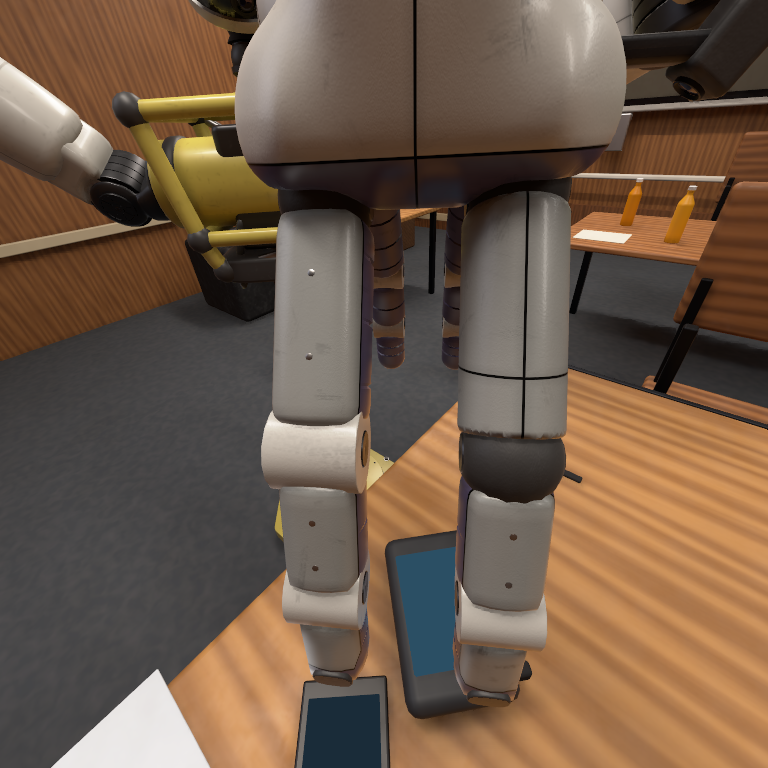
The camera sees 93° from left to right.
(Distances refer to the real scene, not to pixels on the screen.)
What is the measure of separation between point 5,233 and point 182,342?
1.365m

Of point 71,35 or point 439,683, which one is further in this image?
point 71,35

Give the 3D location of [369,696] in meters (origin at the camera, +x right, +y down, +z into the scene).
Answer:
(-0.018, 0.393, 0.453)

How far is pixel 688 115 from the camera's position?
10.796 feet

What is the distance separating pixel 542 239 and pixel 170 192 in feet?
2.761

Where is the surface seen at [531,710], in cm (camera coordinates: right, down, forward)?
(18.1, 40.1, 44.2)

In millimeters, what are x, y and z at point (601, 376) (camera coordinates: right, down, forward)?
(589, -20, 975)

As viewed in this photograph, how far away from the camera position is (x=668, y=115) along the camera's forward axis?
3.371 m

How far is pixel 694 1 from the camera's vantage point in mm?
332

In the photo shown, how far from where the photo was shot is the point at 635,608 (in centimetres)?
52.5

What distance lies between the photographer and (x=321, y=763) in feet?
1.338

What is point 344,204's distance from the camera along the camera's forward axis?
0.106m

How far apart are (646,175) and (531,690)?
15.094ft

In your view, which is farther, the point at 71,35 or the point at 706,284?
the point at 71,35

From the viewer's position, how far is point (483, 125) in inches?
3.26

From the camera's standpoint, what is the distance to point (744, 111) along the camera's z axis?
121.06 inches

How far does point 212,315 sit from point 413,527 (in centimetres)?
320.0

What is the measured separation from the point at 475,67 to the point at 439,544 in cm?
58.8

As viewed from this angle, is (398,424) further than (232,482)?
Yes

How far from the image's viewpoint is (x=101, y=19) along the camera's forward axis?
101.64 inches

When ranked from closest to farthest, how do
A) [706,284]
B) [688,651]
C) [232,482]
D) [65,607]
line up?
[688,651] → [706,284] → [65,607] → [232,482]

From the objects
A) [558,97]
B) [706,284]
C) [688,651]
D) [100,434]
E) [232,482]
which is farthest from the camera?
[100,434]

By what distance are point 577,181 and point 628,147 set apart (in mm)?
519
